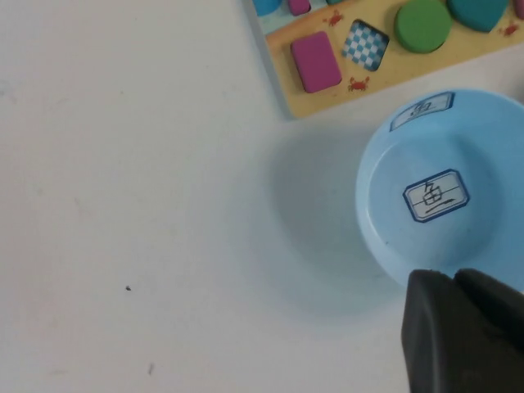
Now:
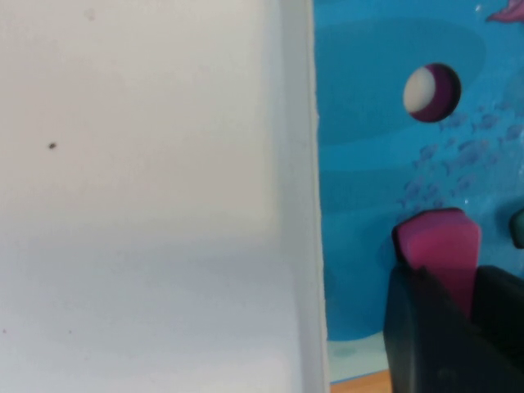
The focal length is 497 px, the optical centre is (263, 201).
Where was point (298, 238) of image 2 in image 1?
out of view
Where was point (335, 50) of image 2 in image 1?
out of view
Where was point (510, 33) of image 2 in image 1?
out of view
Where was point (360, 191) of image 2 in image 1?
out of view
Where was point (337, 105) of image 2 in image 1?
out of view
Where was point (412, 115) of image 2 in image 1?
out of view
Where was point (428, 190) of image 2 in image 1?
out of view
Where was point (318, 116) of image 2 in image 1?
out of view
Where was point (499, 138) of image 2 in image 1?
out of view
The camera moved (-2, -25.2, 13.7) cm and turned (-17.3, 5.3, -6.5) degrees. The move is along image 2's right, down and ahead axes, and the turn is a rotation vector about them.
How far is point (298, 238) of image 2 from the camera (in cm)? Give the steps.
Match in image 1: out of view, so can't triangulate
Depth ≈ 11.9 cm
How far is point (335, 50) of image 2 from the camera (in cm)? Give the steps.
Match in image 1: out of view, so can't triangulate
Depth ≈ 10.6 cm
